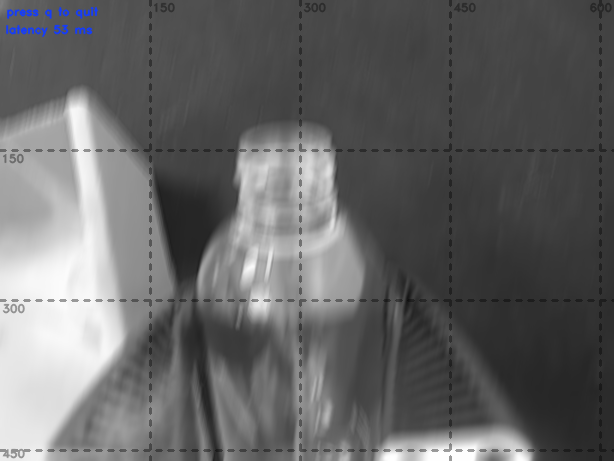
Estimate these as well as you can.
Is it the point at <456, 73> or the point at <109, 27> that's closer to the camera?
point at <456, 73>
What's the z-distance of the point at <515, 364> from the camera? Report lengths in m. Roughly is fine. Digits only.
0.17
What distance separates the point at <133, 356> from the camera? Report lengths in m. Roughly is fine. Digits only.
0.10
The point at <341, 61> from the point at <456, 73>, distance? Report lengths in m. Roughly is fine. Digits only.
0.05
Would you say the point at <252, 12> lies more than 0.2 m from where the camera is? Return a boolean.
true
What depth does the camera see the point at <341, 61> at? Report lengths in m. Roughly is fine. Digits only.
0.24
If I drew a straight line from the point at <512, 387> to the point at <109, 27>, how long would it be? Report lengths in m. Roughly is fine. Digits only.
0.27
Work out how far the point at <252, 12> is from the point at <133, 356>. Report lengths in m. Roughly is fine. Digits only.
0.21
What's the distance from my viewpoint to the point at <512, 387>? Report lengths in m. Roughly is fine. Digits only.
0.16
